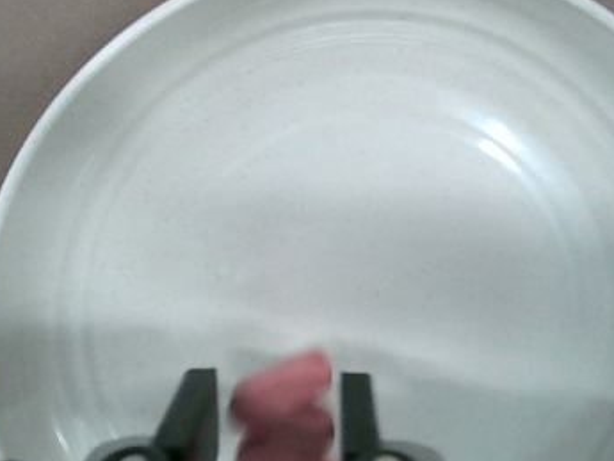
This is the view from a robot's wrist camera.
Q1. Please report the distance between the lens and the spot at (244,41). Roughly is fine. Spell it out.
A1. One hundred sixty-seven millimetres.

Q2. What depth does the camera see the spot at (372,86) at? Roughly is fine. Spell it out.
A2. One hundred seventy-seven millimetres.

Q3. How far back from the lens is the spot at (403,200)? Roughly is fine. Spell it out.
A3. One hundred eighty-five millimetres.

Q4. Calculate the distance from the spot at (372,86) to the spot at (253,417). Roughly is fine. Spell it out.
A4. Eighty-six millimetres.

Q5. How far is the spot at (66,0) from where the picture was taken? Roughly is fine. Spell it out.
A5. One hundred seventy-eight millimetres.

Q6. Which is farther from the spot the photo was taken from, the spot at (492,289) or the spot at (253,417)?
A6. The spot at (492,289).

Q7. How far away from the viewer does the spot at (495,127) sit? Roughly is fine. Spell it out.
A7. One hundred seventy-nine millimetres.

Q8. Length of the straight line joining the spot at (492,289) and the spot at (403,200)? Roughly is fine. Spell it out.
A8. Thirty-six millimetres.

